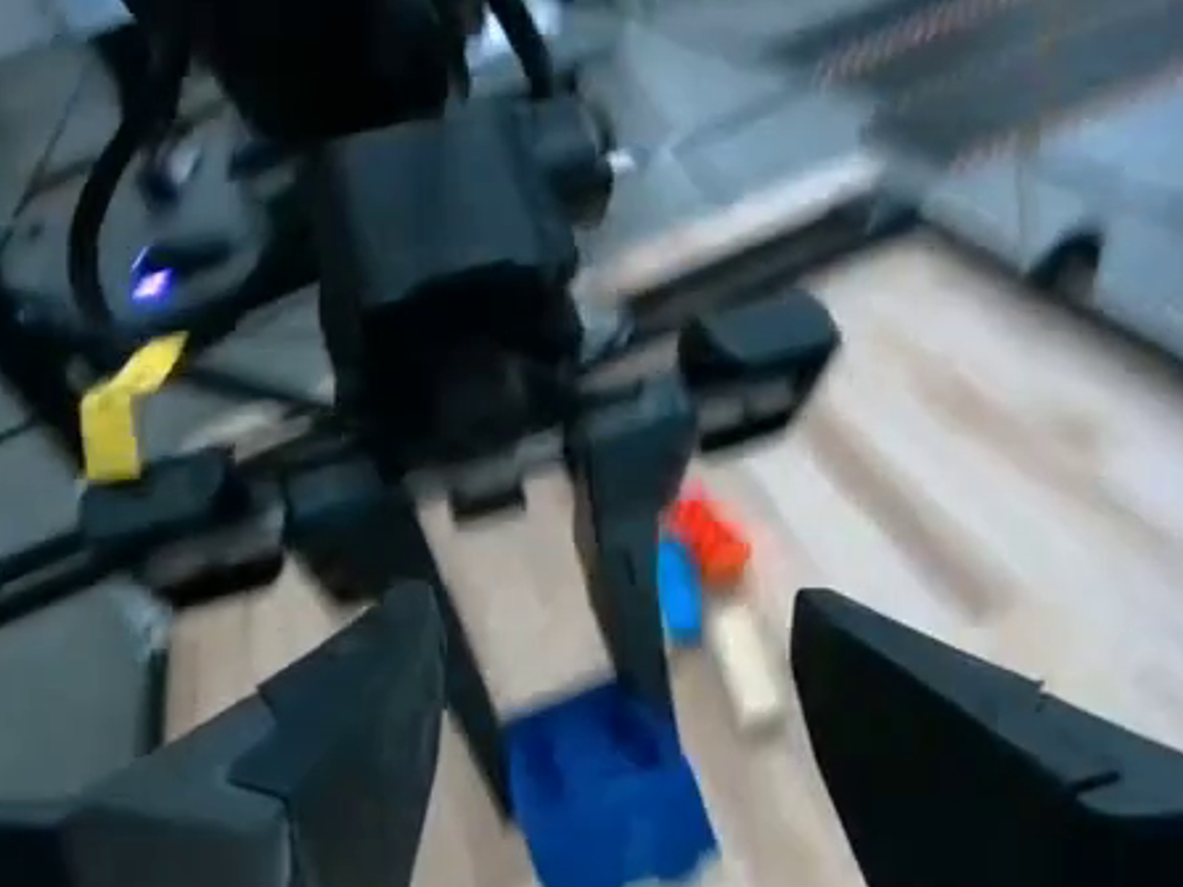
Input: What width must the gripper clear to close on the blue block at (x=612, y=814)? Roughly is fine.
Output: 4 cm
